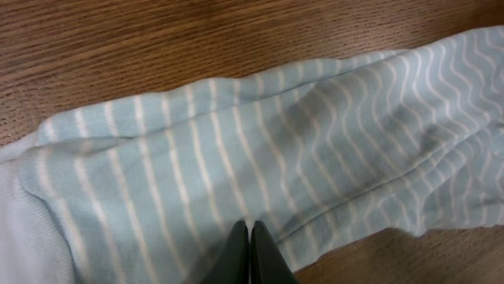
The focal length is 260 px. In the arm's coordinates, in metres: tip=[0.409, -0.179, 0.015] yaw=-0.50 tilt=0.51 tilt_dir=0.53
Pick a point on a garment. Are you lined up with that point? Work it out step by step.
Garment: pixel (339, 149)
Spot straight below the gripper: (235, 213)
Offset right in the picture ≈ 0.055 m
Offset up in the picture ≈ 0.030 m
Picture right, in the arm's axes = (cos(yaw), sin(yaw)) = (cos(-0.50), sin(-0.50)) = (0.878, -0.479)
Picture up, in the arm's axes = (-sin(yaw), cos(yaw)) = (0.479, 0.878)
Move = offset right · picture right + offset up · picture up = 0.055 · (0.878, -0.479) + 0.030 · (0.479, 0.878) = (0.063, 0.000) m
Goal = tip + move = (0.409, -0.179) + (0.063, 0.000) = (0.472, -0.179) m
Distance to move = √(0.063² + 0.000²) = 0.063 m
Lined up (within 0.02 m)? 0.063 ≥ 0.02, so no
